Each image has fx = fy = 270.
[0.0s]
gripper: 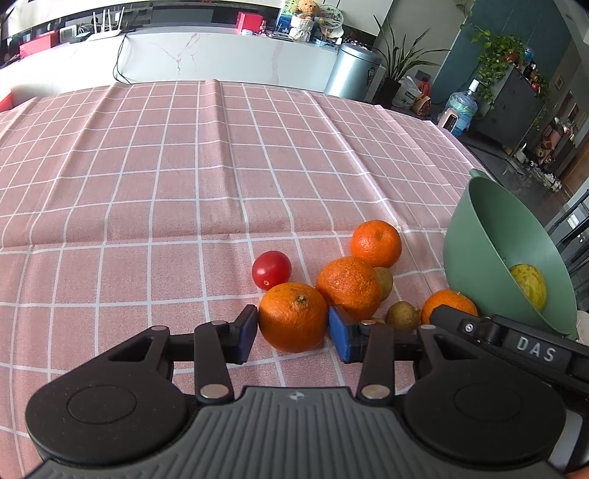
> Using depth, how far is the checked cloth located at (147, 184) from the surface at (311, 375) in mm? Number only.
207
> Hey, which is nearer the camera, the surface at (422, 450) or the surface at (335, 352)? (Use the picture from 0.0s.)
surface at (422, 450)
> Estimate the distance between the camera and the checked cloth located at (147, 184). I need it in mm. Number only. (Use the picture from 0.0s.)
218
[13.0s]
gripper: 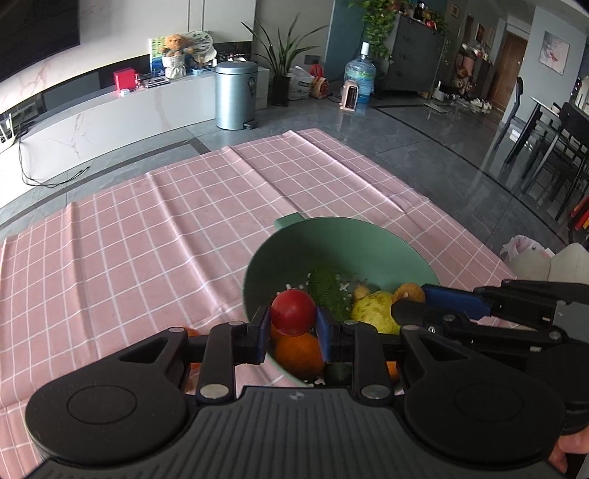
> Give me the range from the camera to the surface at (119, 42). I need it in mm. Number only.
1021
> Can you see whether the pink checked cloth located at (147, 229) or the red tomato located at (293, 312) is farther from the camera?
pink checked cloth
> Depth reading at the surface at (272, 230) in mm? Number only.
392
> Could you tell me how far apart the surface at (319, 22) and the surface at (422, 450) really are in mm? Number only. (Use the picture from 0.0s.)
1896
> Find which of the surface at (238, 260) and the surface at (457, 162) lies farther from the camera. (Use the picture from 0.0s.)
surface at (457, 162)
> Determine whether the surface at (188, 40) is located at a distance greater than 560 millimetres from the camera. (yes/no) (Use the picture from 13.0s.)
Yes
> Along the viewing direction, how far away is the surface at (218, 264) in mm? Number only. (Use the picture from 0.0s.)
193
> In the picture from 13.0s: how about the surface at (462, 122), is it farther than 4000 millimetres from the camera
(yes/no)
No
